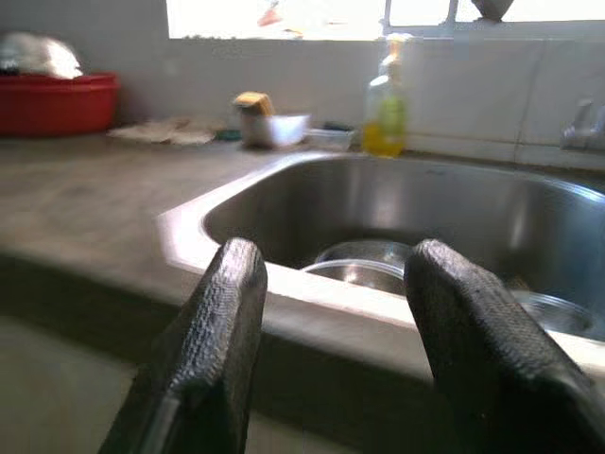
Operator: Has the point at (379, 189) got more than 43 cm of space between it and the camera?
1: No
2: Yes
Robot: 2: Yes
Operator: Has the point at (186, 99) got more than 200 cm of space between it and the camera?
1: Yes
2: No
Robot: 2: No
Operator: Has the point at (347, 214) got more than 30 cm of space between it and the camera?
1: No
2: Yes
Robot: 2: Yes
Operator: Has the point at (385, 241) got more than 30 cm of space between it and the camera?
1: No
2: Yes
Robot: 2: Yes
Operator: Has the point at (338, 158) got more than 45 cm of space between it and the camera?
1: No
2: Yes
Robot: 2: Yes
Operator: Has the point at (363, 357) got more than 10 cm of space between it and the camera?
1: Yes
2: No
Robot: 1: Yes
Operator: How far is the point at (510, 45) from me, looking through this camera?
1: 59.6 cm
2: 34.6 cm
Robot: 1: 59.6 cm
Operator: The point at (385, 241) and the point at (510, 45): distance?
1: 36.6 cm
2: 9.7 cm
3: 18.9 cm
Robot: 1: 36.6 cm
